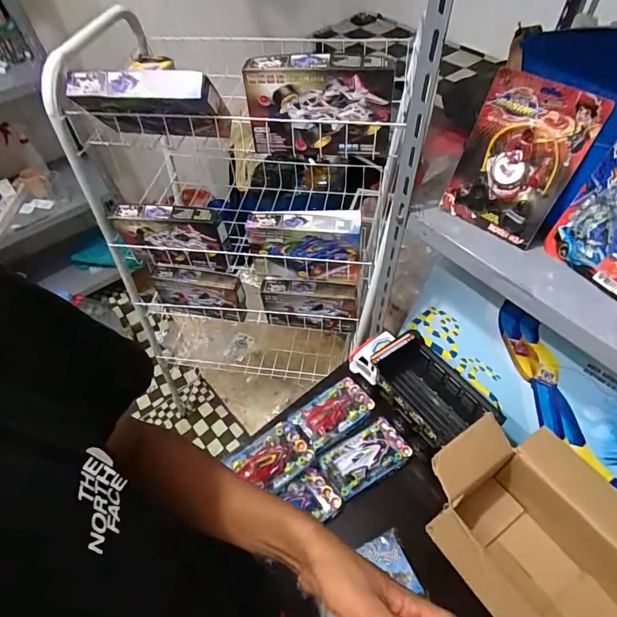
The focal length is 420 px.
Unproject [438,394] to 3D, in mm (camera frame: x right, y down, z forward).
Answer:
(266, 176, 865)

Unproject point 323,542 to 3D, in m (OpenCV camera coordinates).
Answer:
(0.014, 0.211, 0.380)

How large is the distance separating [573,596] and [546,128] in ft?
2.43

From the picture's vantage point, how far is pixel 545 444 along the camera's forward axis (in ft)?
2.41

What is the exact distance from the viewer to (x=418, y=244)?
1.44m

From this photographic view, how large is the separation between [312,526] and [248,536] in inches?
2.57

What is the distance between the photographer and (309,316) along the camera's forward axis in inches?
42.35

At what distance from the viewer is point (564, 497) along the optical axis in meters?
0.69

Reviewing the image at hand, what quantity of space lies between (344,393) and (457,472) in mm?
308

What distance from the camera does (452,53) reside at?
194.5 centimetres

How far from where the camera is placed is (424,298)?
0.99 metres

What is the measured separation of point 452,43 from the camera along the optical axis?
1.87 meters

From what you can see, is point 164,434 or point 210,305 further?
point 210,305

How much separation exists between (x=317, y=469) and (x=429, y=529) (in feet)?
0.89

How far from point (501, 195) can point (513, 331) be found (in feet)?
1.14

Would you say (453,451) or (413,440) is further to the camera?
(413,440)

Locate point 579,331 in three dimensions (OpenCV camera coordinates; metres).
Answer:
(0.372, 0.031, 0.580)

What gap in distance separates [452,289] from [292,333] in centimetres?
117.2

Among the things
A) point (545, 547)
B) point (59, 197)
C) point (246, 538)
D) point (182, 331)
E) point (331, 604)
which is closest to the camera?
point (331, 604)

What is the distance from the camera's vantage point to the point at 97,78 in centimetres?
67.5

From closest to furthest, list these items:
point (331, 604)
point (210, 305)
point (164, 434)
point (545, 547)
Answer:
point (331, 604) → point (164, 434) → point (545, 547) → point (210, 305)

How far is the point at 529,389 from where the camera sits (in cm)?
86.4

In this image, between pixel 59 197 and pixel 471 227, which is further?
pixel 59 197
